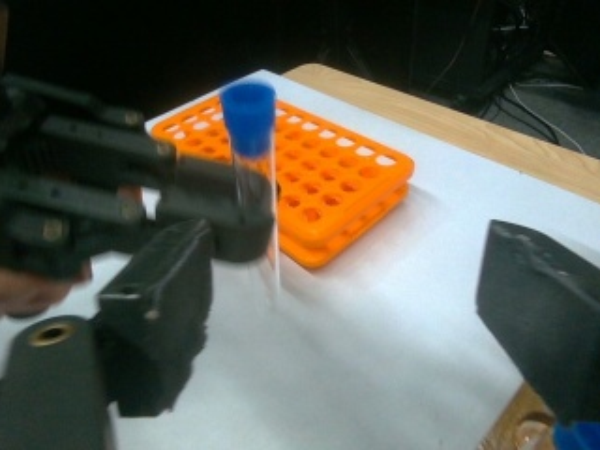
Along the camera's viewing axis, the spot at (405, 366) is 10 in out.
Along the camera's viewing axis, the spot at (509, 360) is 10 in out.
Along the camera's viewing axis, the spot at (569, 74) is 69 in out.
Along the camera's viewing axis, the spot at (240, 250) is 6 in out.
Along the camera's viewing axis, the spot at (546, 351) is 3 in out.
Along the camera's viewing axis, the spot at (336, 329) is 11 in out.
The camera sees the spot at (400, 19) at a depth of 57 in.
